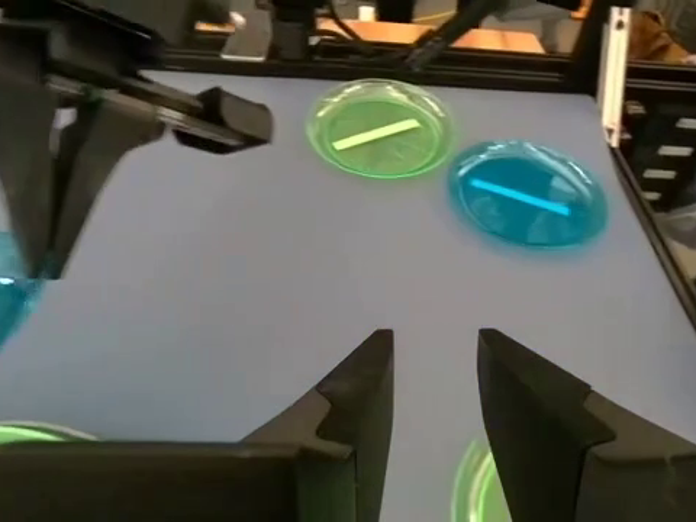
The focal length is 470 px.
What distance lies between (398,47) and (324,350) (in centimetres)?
43.6

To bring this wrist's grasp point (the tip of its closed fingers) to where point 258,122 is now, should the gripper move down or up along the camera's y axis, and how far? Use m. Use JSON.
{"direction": "up", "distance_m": 0.091}

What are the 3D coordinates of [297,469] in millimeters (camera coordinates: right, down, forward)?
(-4, 16, 35)

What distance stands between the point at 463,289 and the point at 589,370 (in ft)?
0.378

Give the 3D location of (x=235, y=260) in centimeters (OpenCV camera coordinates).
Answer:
(-9.3, 0.0, 40.2)

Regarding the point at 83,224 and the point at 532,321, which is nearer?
the point at 83,224

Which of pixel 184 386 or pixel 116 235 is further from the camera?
pixel 116 235

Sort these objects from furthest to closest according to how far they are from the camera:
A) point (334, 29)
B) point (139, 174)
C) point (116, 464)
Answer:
point (334, 29) > point (139, 174) > point (116, 464)

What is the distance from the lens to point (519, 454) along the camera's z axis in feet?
0.252

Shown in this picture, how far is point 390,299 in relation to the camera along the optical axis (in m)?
0.378

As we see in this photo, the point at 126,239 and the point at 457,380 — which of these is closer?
the point at 457,380

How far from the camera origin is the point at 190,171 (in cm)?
47.0

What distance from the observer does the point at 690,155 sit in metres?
0.647

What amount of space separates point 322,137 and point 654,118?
459 millimetres

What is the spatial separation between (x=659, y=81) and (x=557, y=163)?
277 millimetres

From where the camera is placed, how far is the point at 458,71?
0.589m

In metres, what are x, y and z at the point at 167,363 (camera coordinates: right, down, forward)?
(-0.126, 0.072, 0.341)

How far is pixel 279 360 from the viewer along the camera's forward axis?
343mm

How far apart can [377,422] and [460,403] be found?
0.272 metres

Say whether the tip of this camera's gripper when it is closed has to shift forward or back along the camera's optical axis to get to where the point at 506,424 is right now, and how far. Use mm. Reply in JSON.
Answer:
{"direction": "back", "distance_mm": 25}

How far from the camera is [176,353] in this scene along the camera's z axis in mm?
346

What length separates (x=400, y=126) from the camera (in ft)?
1.689

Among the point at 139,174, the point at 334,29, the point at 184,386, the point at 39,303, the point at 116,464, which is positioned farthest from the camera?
the point at 334,29

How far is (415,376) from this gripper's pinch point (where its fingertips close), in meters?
0.240

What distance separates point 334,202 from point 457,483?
265 mm

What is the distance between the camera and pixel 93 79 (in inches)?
7.63

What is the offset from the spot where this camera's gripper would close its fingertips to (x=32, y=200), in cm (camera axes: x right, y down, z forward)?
(-14.1, -4.3, 8.4)
